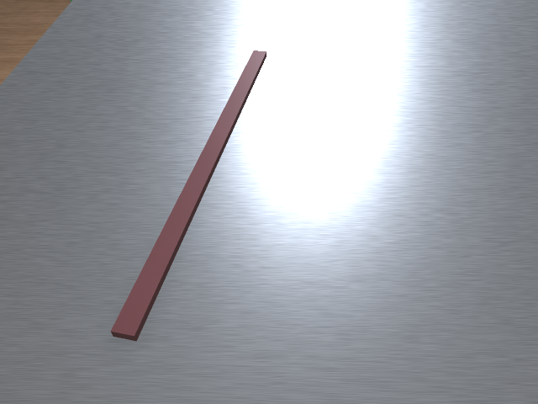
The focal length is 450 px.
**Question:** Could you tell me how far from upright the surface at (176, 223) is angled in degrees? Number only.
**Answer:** 90

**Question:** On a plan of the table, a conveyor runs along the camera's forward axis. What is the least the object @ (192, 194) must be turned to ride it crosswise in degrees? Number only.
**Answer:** 78

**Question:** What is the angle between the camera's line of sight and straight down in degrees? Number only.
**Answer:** 45

